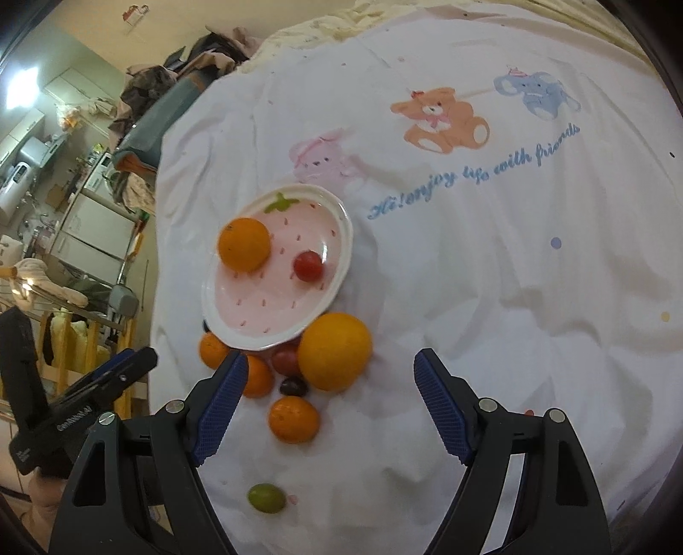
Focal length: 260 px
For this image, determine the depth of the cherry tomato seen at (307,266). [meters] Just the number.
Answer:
0.256
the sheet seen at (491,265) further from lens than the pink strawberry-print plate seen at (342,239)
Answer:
No
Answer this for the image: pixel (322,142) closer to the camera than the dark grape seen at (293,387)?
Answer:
No
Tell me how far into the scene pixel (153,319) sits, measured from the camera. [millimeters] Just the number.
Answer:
357
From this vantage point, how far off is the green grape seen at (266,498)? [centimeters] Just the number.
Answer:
16.6
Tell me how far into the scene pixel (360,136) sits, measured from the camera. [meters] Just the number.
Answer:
0.298
